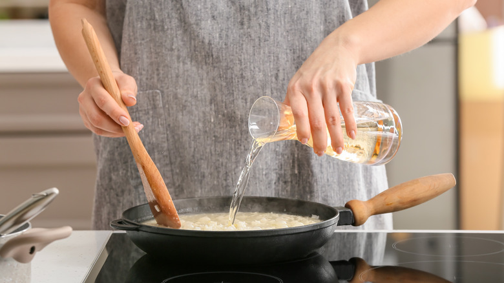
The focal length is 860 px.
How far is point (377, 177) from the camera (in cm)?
155.0
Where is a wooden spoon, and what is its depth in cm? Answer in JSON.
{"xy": [134, 141], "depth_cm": 118.9}
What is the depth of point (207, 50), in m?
1.455
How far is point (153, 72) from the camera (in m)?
1.477
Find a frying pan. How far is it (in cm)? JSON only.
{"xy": [268, 238], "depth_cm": 103.2}
